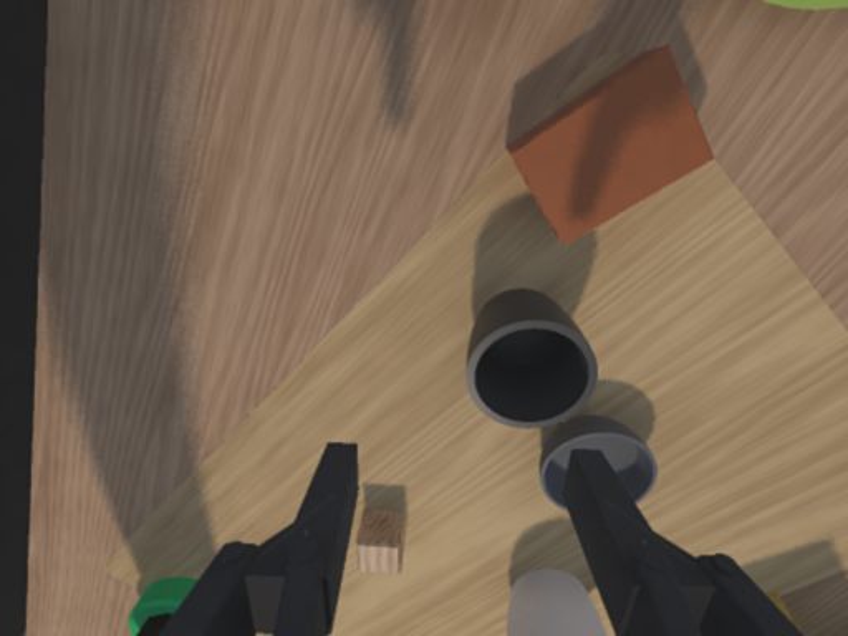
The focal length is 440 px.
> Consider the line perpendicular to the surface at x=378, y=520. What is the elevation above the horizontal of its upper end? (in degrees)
0
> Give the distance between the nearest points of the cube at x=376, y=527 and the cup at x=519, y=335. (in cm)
12
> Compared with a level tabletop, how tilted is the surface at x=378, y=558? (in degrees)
0
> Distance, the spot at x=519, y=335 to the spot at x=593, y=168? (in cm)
9
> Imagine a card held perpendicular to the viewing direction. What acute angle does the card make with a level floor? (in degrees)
27
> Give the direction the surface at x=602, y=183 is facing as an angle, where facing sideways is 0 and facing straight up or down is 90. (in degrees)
90
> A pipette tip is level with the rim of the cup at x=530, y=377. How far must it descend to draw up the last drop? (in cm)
4
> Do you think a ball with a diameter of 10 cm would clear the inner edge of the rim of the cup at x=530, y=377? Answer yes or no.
No
